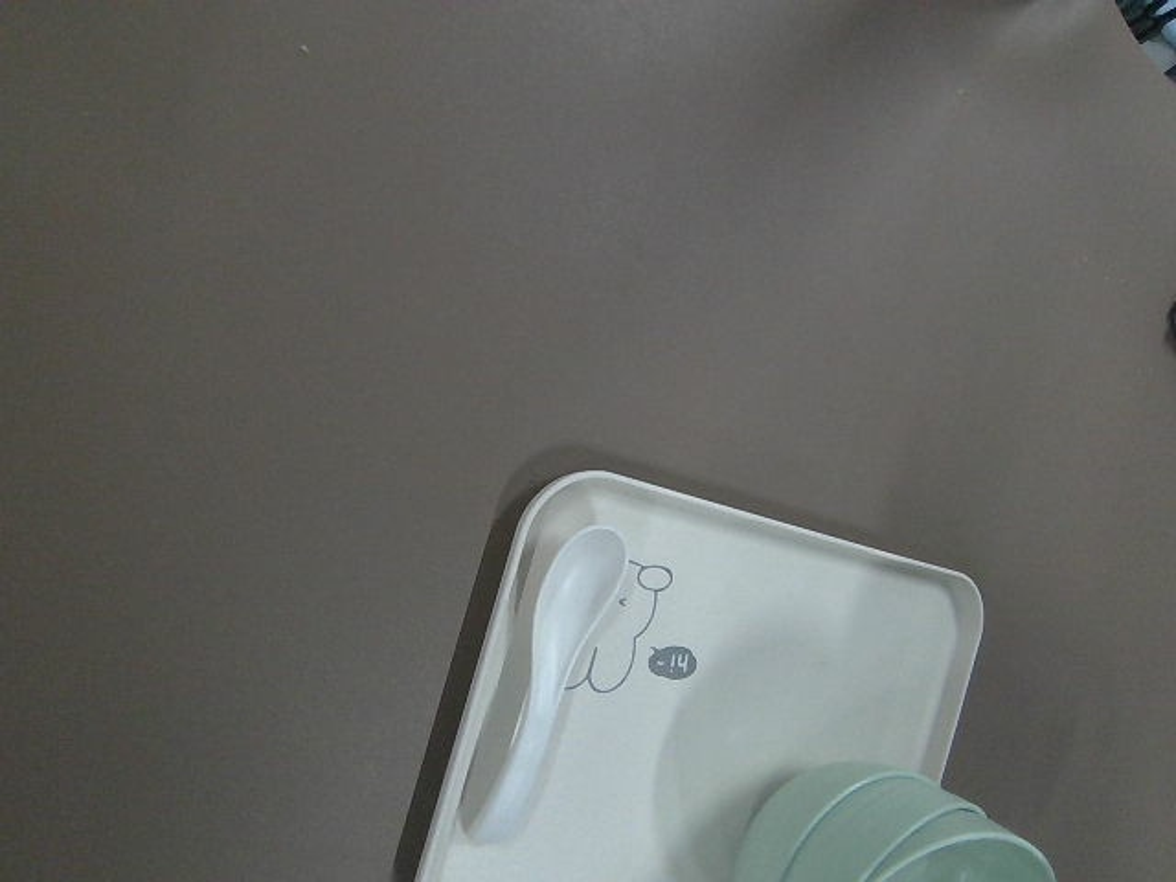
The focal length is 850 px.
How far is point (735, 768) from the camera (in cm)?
43.7
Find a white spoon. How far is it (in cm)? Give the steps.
Pixel: (581, 583)
Opposite edges: (478, 841), (604, 527)
Apparent span = sqrt((604 - 478)**2 + (841 - 527)**2) = 338 px
Real span ~ 14.3 cm
Distance from the camera = focal length * real span / apparent span = 850 * 14.3 / 338 = 36.0 cm
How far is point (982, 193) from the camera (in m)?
0.472
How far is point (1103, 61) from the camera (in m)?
0.507
